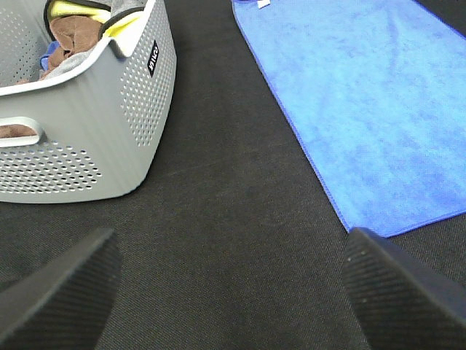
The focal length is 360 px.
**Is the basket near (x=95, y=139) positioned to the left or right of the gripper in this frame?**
Should be left.

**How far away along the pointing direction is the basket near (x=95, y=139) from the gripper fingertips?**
Around 25.6 centimeters forward.

